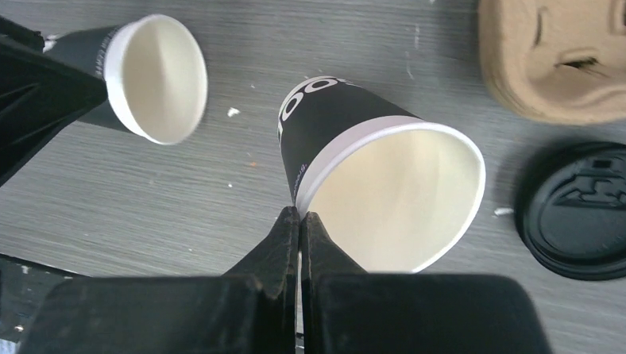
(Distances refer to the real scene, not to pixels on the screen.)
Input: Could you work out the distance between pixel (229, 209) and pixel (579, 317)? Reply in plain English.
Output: Somewhere around 297 mm.
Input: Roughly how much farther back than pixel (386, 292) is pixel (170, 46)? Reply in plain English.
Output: Something like 209 mm.
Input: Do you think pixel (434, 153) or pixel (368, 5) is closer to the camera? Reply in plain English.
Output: Pixel (434, 153), by the look of it.
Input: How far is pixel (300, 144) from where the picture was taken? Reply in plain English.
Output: 155 mm or so.
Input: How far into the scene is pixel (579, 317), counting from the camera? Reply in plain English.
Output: That's 269 mm.
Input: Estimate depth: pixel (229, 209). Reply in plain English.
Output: About 305 mm from the camera.
